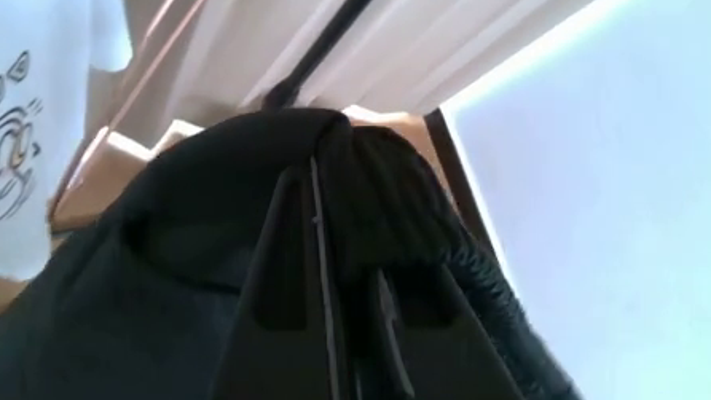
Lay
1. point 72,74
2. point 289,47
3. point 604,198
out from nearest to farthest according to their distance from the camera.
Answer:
point 72,74, point 289,47, point 604,198

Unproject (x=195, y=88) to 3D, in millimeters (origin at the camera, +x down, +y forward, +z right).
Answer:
(-253, 1149, -360)

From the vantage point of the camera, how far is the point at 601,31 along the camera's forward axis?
4.365ft

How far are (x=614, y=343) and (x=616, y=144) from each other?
0.507m

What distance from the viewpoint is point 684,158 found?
1.220m

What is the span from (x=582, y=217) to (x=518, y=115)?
336mm

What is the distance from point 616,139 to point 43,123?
1245 mm

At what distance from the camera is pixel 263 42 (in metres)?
1.029

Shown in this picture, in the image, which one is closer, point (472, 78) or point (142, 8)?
point (142, 8)

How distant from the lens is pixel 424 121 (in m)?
1.872

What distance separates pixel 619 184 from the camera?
1340 millimetres

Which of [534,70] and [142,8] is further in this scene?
[534,70]

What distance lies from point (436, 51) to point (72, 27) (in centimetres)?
97.9

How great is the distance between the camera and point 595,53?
1.348 metres

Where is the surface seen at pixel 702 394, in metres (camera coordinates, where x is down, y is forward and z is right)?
(0.434, 1.255, 0.768)

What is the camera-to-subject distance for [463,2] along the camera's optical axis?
113.2 cm

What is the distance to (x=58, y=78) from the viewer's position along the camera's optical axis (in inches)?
22.57

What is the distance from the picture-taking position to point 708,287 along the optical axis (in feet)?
3.994

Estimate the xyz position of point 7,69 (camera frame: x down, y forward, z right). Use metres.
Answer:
(-0.122, 0.451, -0.323)

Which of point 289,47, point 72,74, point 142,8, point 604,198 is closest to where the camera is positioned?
point 72,74

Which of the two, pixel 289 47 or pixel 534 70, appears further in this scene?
pixel 534 70

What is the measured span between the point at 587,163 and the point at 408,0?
67.7 centimetres

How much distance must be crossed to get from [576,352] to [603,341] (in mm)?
91
